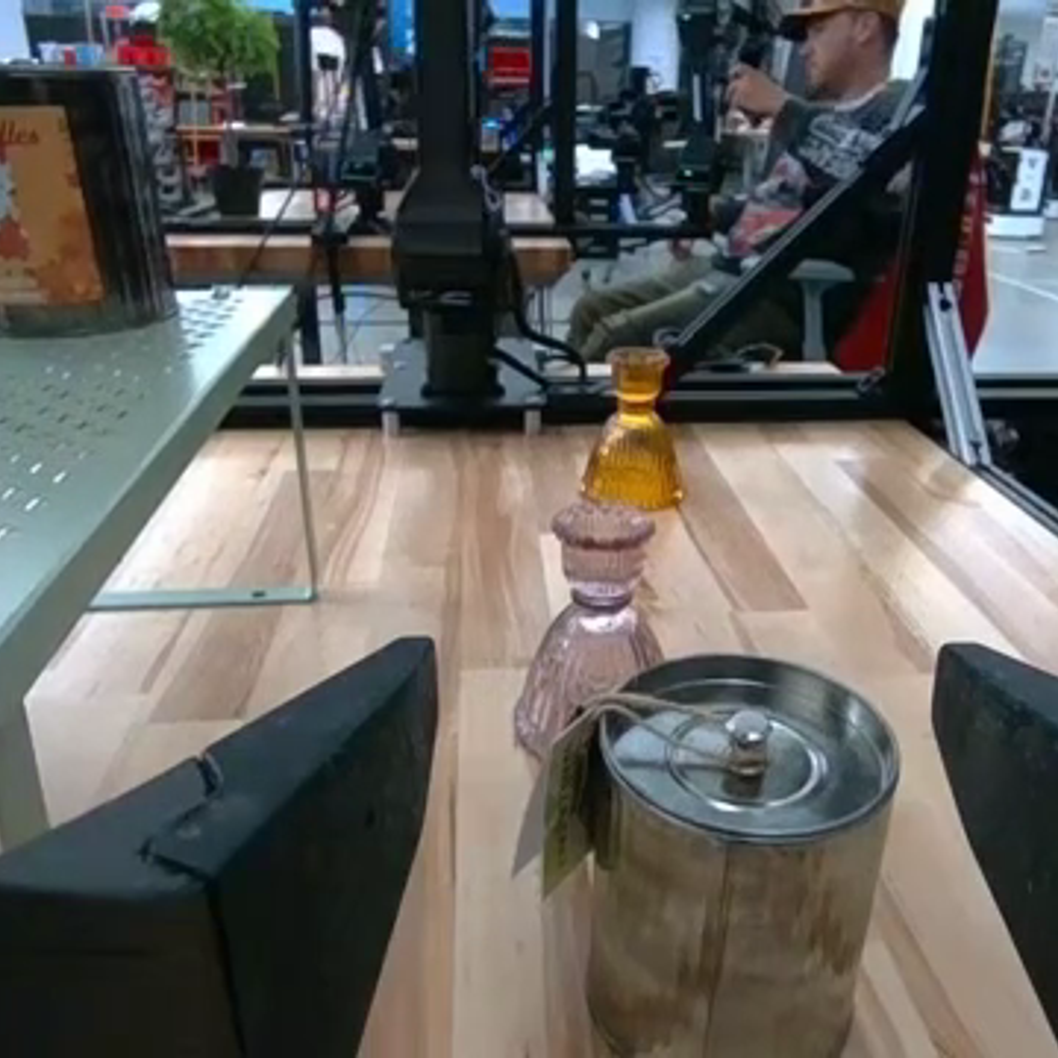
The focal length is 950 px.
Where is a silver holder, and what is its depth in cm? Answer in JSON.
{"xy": [733, 827], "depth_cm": 22.7}
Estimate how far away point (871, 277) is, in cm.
79.1
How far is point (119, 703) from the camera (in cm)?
41.6
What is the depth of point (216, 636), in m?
0.47
